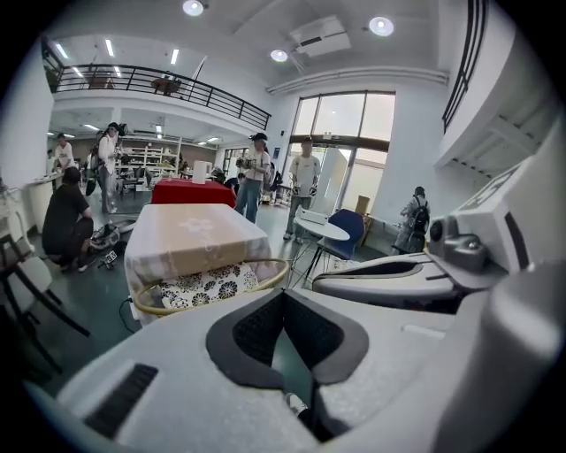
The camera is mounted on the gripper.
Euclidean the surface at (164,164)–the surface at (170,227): 4.4 m.
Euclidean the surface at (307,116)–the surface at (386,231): 4.5 m.
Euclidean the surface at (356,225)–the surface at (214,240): 1.5 m.
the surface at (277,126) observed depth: 4.5 m.
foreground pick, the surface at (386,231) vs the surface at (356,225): The surface at (356,225).
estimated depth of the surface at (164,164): 3.1 m.
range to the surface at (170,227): 0.5 m.
